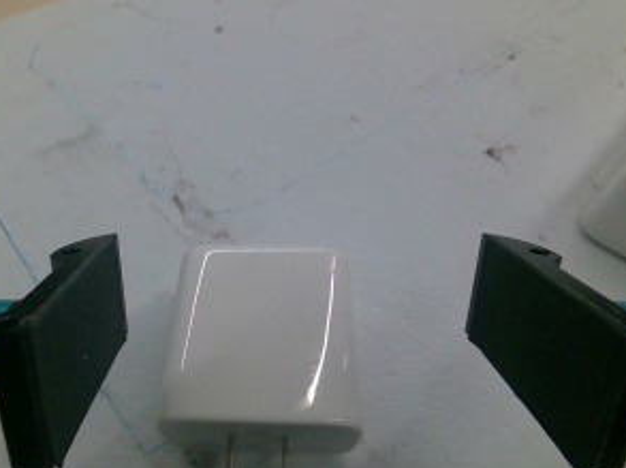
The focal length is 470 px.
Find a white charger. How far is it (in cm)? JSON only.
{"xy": [265, 342], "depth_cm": 11.8}
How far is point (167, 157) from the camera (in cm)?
19.3
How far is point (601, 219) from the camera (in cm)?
15.3
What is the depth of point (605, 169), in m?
0.181
